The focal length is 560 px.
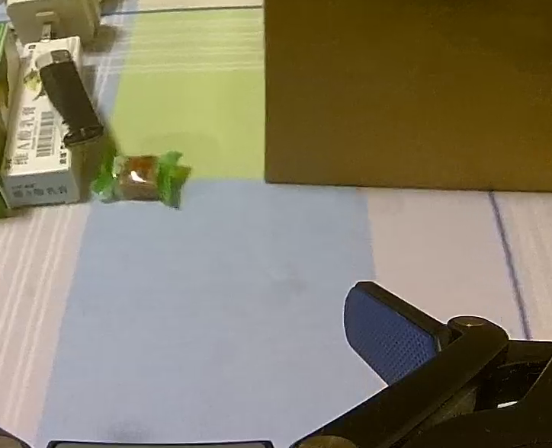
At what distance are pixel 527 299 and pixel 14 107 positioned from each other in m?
0.305

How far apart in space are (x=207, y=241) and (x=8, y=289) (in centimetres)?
10.4

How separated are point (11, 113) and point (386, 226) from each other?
0.723ft

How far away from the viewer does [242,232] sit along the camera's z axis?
0.293 m

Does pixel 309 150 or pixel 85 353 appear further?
pixel 309 150

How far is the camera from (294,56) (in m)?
0.243

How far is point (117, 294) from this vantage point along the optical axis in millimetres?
267

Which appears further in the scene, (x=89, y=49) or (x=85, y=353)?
(x=89, y=49)

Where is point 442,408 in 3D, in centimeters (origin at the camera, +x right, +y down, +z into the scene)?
(2.4, 2.6, 7.5)

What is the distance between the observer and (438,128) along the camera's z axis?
0.274 meters

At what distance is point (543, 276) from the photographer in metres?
0.282

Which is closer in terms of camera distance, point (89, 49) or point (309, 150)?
point (309, 150)

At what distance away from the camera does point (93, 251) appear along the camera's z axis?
28.1 centimetres

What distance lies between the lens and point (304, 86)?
25.7cm

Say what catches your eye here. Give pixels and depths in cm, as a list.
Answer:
- green-wrapped candy (139, 178): 29.4 cm
- open cardboard box (443, 49): 23.7 cm
- white carton (39, 139): 29.1 cm
- white adapter (49, 3): 34.8 cm
- black tube (71, 96): 30.2 cm

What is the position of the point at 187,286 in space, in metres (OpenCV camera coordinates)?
(-0.042, 0.031, 0.273)

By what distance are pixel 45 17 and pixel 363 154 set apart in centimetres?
23.9

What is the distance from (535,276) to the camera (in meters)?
0.282
